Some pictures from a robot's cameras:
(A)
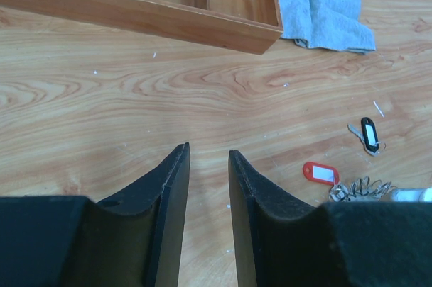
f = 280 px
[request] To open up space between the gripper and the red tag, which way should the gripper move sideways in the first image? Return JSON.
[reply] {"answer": "left"}
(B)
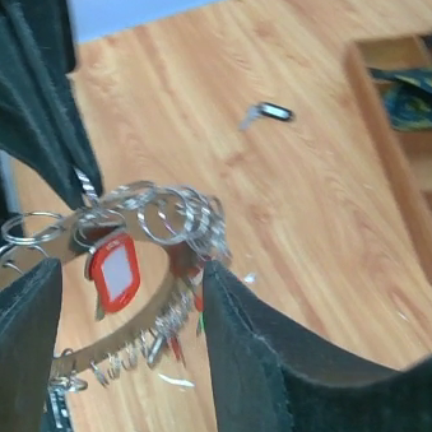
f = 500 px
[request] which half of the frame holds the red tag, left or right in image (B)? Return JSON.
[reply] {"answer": "left"}
